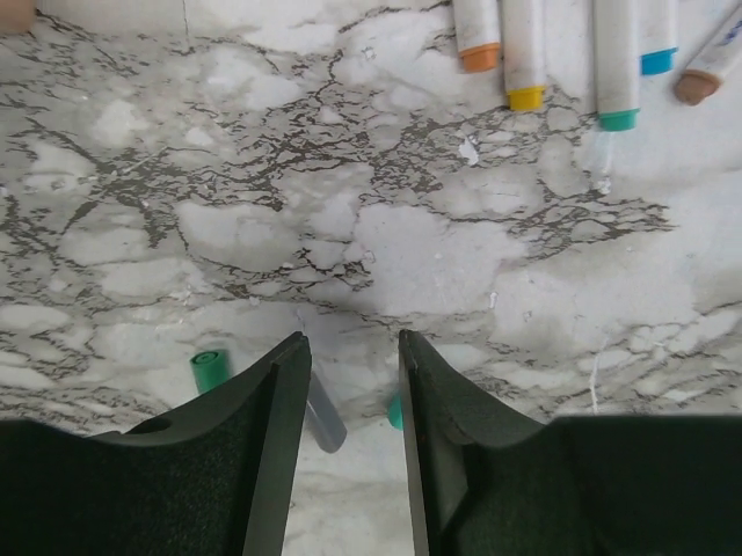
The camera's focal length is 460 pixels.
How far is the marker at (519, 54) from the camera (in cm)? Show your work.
Physical size ≈ 1.2 cm
Endpoints: (505, 55), (544, 54)
Apparent size = √((544 − 505)² + (55 − 54)²) = 39 px
Distance = focal length × physical size ÷ apparent size = 460 × 1.2 ÷ 39 = 14.2 cm
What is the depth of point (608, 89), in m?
0.151
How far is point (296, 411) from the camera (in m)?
0.122
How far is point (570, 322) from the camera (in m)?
0.186
